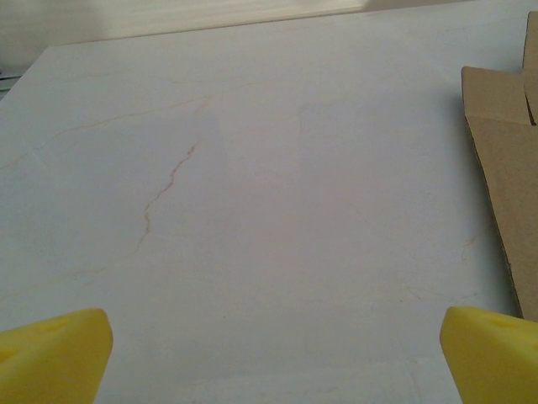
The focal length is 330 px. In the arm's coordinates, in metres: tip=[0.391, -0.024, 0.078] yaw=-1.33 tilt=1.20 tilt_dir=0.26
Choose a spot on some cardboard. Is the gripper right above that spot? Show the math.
Cardboard: at (499, 98)
Where the gripper would land: (284, 386)
Gap right in the picture ~ 0.161 m
Gap up in the picture ~ 0.176 m
Picture right, in the arm's axes = (cos(yaw), sin(yaw)) = (cos(-1.33), sin(-1.33)) = (0.238, -0.971)
Picture up, in the arm's axes = (-sin(yaw), cos(yaw)) = (0.971, 0.238)
Move = gap right * picture right + gap up * picture up = 0.161 * (0.238, -0.971) + 0.176 * (0.971, 0.238) = (0.209, -0.114) m
Target = tip + move = (0.391, -0.024) + (0.209, -0.114) = (0.600, -0.138) m
Length of the move = sqrt(0.209**2 + (-0.114)**2) = 0.238 m
Lined up (within 0.02 m)? 0.238 >= 0.02, so no
